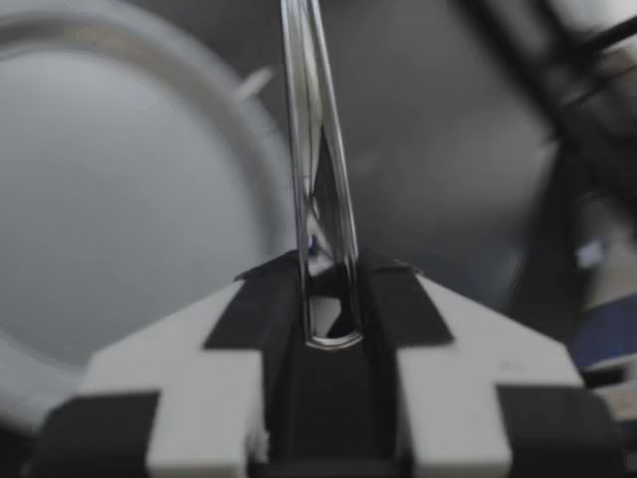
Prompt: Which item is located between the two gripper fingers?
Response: A slender, shiny metallic object.

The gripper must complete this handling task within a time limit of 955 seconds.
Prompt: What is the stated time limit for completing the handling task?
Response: 955 seconds.

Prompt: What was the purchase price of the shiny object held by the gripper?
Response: The photo cannot show this.

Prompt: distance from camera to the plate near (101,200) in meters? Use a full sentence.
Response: From the viewpoint of this photo, the plate near (101,200) is 0.343 metres away.

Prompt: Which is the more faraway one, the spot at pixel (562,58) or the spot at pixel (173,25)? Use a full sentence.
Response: As for the spot at pixel (562,58) and the spot at pixel (173,25), the farther away is the spot at pixel (562,58).

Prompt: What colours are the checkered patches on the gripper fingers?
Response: The checkered patches are black and white.

